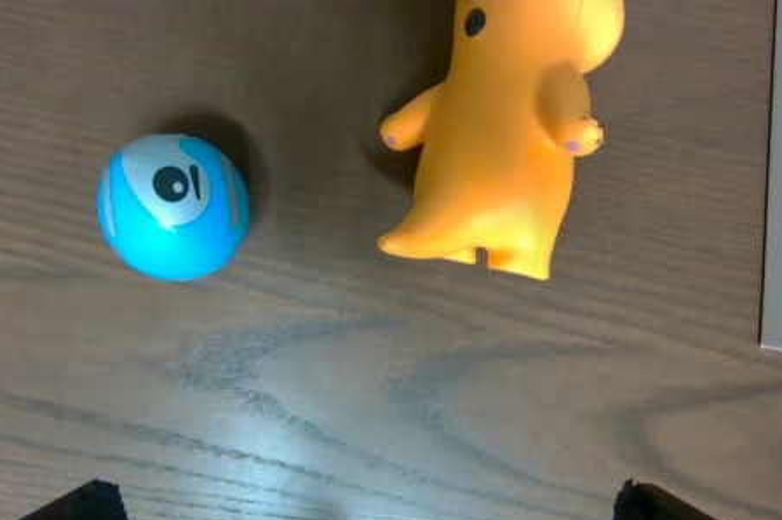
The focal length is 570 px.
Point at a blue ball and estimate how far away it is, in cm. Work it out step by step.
Location: (173, 192)
Opposite edges: (98, 207), (248, 207)
Size in pixels = 248 - 98 = 150 px
Real size ≈ 5.6 cm
Depth = focal length × real size / size in pixels = 570 × 5.6 / 150 = 21.3 cm
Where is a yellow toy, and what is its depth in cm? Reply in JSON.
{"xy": [502, 124], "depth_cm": 20.6}
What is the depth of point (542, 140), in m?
0.202
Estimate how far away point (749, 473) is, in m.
0.289
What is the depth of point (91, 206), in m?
0.260
